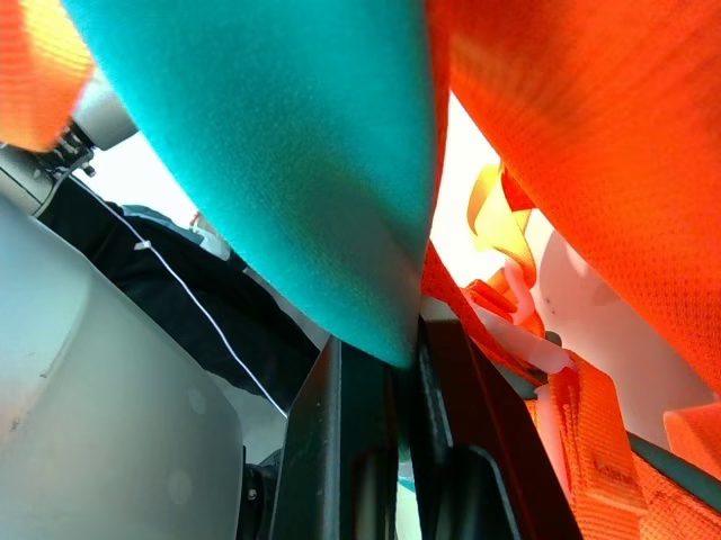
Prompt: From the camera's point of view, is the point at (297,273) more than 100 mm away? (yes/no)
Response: No.

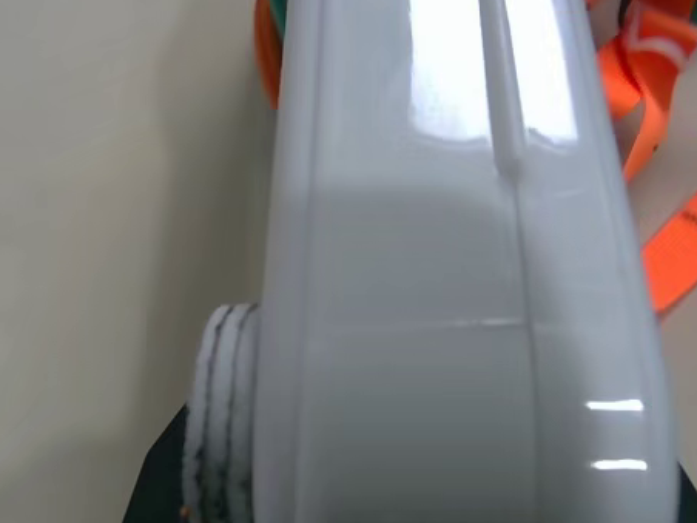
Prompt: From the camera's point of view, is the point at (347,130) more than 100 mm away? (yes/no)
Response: No.

